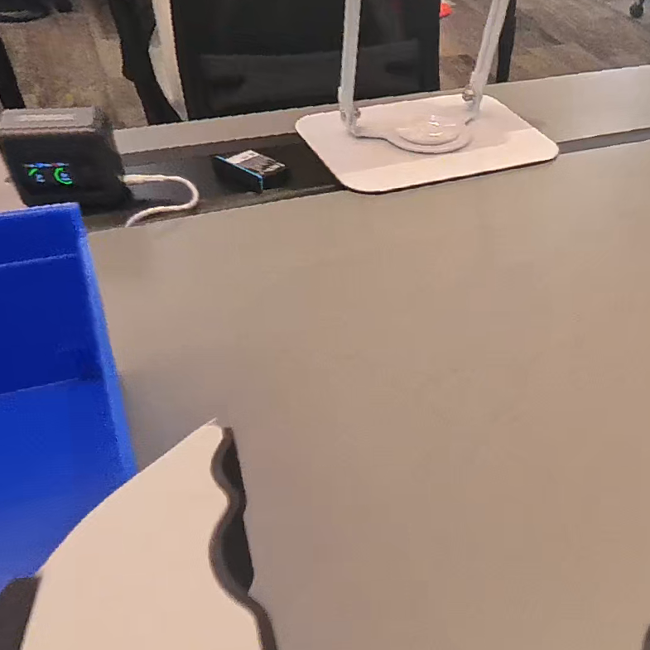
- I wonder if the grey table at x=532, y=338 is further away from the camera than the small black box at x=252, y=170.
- Nope
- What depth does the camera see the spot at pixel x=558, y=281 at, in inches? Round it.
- Around 20 in
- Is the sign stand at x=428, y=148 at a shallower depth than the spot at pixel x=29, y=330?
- Nope
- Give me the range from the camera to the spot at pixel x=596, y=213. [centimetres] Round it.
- Around 59 cm
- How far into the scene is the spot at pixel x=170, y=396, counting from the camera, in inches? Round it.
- Around 17 in
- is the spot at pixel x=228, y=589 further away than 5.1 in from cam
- Nope
